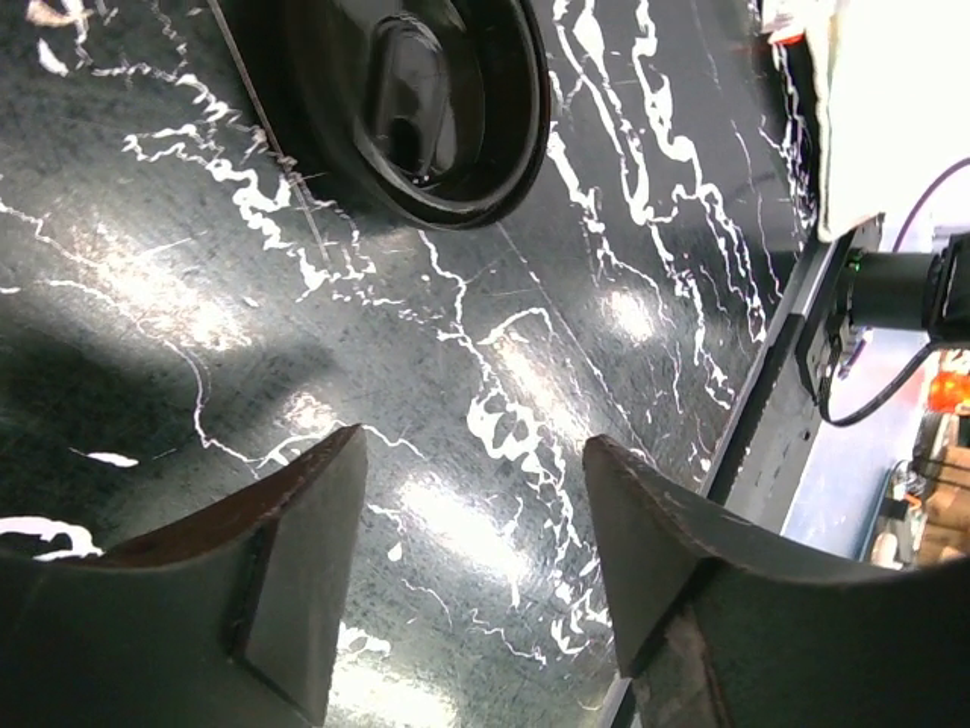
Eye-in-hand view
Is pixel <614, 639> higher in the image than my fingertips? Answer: No
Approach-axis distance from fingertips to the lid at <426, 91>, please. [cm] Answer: 9.4 cm
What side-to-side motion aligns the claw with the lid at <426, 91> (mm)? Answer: Left: 17 mm
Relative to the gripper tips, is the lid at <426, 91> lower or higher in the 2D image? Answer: Higher
